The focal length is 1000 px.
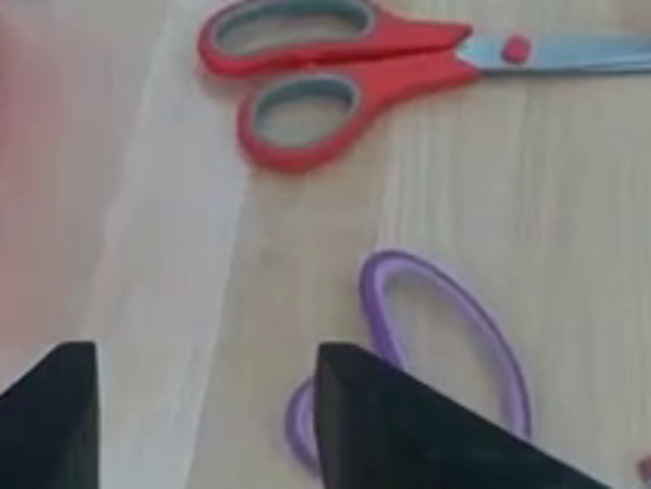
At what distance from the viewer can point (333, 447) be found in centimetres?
10.2

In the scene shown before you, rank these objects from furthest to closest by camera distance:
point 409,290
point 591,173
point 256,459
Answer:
point 591,173 > point 409,290 > point 256,459

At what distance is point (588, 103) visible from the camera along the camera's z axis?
38.4 centimetres

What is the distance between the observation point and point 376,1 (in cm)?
39.8

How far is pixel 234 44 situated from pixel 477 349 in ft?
0.47

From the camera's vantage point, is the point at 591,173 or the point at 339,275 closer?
the point at 339,275

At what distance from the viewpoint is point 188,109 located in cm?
37.1

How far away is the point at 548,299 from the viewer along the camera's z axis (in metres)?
0.35

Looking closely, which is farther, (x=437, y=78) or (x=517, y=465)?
(x=437, y=78)

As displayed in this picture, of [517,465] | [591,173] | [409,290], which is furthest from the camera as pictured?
[591,173]

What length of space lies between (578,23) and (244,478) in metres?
0.21

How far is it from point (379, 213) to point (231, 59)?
79 millimetres

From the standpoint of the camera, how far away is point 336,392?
0.10m

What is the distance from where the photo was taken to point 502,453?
82mm

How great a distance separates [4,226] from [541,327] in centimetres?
18.6

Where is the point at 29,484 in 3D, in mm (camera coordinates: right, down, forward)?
(-21, 17, 70)

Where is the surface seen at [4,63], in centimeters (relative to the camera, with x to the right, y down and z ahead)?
(-12.6, -7.1, 37.4)

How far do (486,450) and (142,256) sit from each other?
0.894 feet

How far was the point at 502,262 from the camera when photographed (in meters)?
0.35

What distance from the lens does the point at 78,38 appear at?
0.38m

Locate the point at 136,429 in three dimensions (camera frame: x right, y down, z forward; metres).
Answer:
(-0.061, 0.060, 0.318)

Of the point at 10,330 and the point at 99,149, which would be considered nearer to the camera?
the point at 10,330

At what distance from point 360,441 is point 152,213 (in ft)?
0.88
